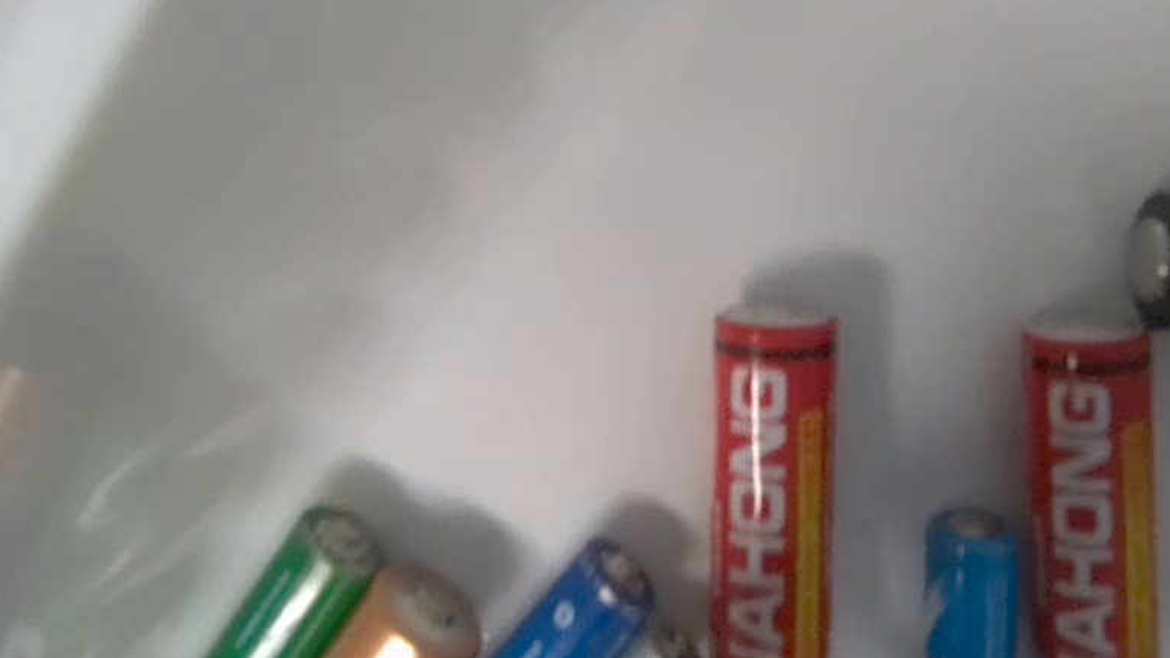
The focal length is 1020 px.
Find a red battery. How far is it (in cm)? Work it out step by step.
Pixel: (771, 341)
Edge pixels: (713, 547), (828, 549)
Size in pixels = √((828 - 713)² + (549 - 547)²) = 115 px
True size ≈ 1.3 cm
Distance from the camera = focal length · true size / size in pixels = 1020 · 1.3 / 115 = 11.5 cm
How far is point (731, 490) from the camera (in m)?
0.111
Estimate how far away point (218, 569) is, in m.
0.123
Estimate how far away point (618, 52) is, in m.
0.115
